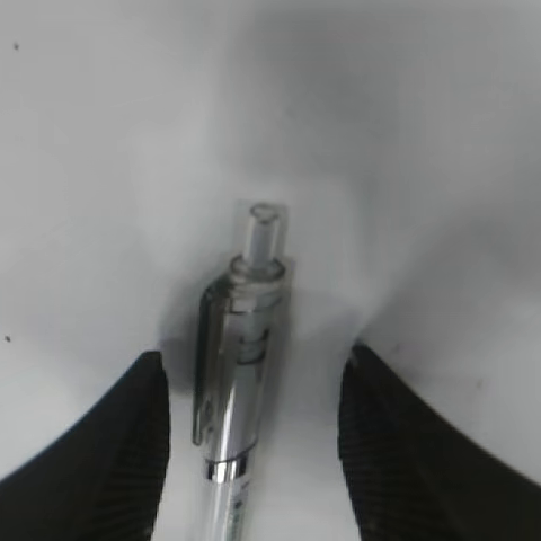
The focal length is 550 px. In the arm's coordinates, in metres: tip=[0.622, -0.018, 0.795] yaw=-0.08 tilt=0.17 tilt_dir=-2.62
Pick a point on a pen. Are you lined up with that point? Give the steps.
Pen: pixel (238, 304)
Spot straight below the gripper: (251, 365)
Error right in the picture ≈ -0.002 m
Error up in the picture ≈ 0.022 m
Picture right, in the arm's axes = (cos(yaw), sin(yaw)) = (cos(-0.08), sin(-0.08)) = (0.997, -0.080)
Picture up, in the arm's axes = (-sin(yaw), cos(yaw)) = (0.080, 0.997)
Move = error right × picture right + error up × picture up = -0.002 × (0.997, -0.080) + 0.022 × (0.080, 0.997) = (0.000, 0.022) m
Target = tip + move = (0.622, -0.018) + (0.000, 0.022) = (0.622, 0.004) m
Length of the move = √(0.000² + 0.022²) = 0.022 m
Lined up (within 0.02 m)? 0.022 ≥ 0.02, so no
